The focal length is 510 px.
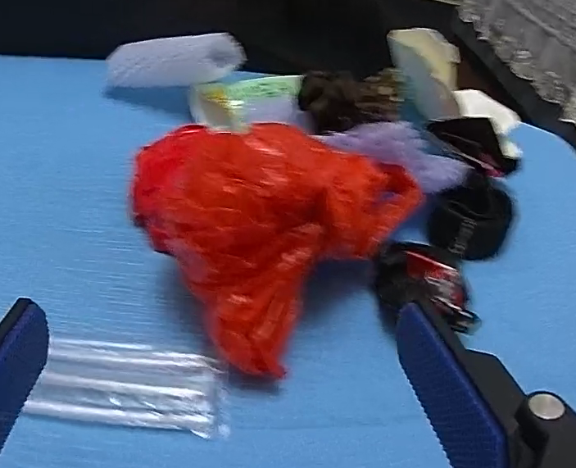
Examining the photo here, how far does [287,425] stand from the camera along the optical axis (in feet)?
0.64

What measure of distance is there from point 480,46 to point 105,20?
118.0cm

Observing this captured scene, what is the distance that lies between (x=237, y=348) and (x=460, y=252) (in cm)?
15.2

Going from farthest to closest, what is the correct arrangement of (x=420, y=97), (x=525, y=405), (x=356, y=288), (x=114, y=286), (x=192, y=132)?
(x=420, y=97) > (x=192, y=132) > (x=356, y=288) > (x=114, y=286) > (x=525, y=405)

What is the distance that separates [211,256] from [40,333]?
95 mm

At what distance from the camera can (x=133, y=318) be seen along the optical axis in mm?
218

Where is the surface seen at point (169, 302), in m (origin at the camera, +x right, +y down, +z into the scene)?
(-0.054, 0.033, 0.229)

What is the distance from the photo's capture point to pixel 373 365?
0.737 feet

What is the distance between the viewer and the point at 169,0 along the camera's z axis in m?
0.35

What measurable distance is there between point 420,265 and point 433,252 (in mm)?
19

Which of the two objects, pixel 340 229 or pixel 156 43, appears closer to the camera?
pixel 340 229

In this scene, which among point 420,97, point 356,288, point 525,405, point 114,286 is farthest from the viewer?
point 420,97

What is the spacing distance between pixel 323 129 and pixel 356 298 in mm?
108

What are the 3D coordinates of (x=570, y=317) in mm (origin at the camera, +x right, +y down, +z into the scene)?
(169, 54, 266)

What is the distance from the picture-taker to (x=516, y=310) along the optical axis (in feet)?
0.87

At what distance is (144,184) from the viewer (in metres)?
0.26

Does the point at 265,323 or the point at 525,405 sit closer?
the point at 525,405

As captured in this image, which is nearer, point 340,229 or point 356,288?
point 340,229

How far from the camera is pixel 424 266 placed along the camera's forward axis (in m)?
0.25

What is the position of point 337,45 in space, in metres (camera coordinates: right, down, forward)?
(0.043, -0.152, 0.390)

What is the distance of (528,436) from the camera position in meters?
0.07

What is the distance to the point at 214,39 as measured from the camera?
0.32 m
